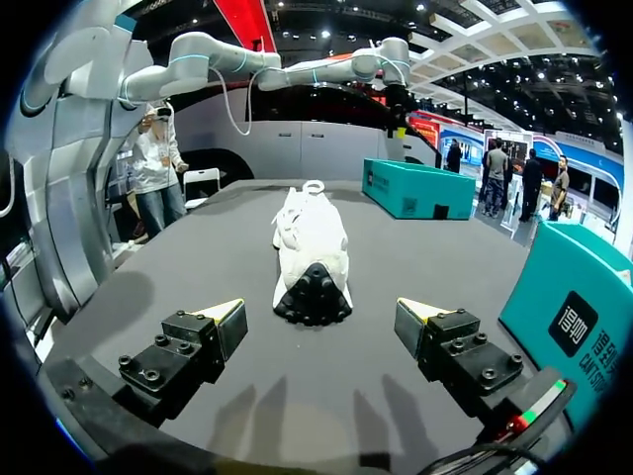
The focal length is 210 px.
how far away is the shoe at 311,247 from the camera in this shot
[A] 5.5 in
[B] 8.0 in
B
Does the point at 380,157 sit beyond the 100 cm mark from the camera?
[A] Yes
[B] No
A
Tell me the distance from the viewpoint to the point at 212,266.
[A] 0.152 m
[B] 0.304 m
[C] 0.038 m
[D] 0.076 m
B
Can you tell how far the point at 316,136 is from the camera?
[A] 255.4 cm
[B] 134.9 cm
A
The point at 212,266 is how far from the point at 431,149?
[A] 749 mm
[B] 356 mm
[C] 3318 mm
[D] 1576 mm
C
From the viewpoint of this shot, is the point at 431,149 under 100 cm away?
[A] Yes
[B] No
B
